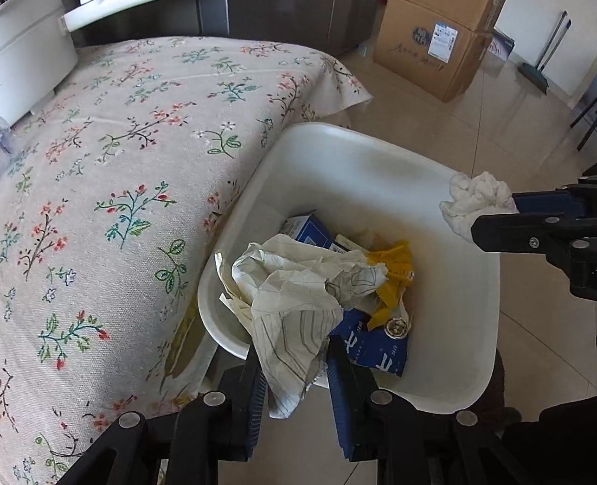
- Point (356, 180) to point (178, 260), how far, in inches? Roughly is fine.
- roughly 9 inches
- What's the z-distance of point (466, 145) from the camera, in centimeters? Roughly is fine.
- roughly 73 centimeters
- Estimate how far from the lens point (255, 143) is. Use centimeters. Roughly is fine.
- roughly 19 centimeters
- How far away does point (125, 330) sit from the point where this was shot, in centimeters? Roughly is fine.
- roughly 12 centimeters
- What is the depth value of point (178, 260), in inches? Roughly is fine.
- roughly 6 inches
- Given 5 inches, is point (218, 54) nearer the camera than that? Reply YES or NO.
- NO
